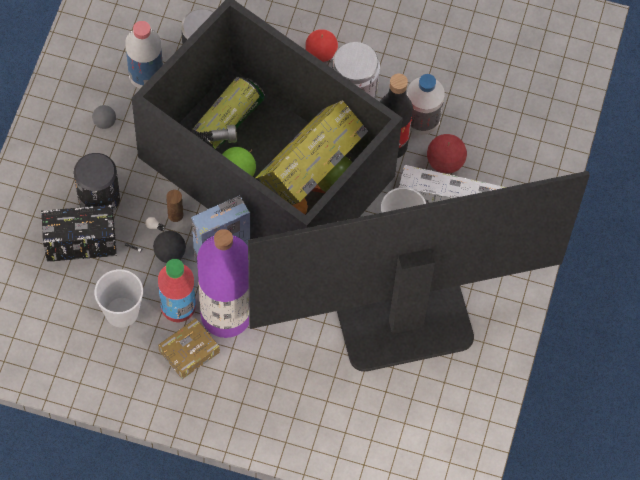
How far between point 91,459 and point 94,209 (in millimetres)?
927

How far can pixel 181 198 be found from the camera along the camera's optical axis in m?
3.666

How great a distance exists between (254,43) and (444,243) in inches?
22.18

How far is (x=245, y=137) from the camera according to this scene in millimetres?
3800

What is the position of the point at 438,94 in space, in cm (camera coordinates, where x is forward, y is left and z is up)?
(372.7, -20.9, 25.6)

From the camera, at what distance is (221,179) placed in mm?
3589

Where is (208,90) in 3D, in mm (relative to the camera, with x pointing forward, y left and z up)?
(3832, 202, 271)

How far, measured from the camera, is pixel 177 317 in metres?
3.627

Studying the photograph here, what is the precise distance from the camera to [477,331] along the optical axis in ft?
11.990

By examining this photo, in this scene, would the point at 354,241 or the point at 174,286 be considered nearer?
the point at 354,241

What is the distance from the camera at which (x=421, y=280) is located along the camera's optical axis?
11.330 feet

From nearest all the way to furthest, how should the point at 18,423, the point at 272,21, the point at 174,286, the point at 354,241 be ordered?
the point at 354,241 → the point at 174,286 → the point at 272,21 → the point at 18,423

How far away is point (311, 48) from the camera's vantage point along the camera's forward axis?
3.835 m

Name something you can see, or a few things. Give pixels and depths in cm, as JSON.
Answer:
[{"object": "cylinder", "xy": [174, 205], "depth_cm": 366.8}, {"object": "bolt", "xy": [219, 134], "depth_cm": 366.9}]

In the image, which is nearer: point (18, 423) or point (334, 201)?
point (334, 201)

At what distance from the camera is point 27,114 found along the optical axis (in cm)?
381.2

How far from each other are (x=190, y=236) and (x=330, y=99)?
0.344 metres

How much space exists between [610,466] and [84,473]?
43.34 inches
